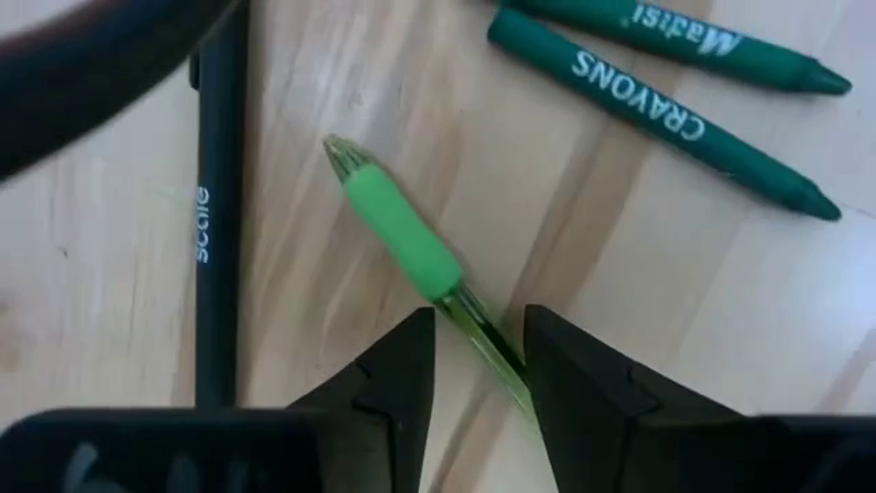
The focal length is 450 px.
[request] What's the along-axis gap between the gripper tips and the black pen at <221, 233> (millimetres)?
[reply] 8
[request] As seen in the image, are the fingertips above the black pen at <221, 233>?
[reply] no
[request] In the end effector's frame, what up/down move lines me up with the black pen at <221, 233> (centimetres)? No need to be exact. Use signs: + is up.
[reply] 2
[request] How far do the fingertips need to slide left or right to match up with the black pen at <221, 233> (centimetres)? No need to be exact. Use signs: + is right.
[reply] -7
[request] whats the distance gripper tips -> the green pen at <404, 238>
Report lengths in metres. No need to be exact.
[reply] 0.03
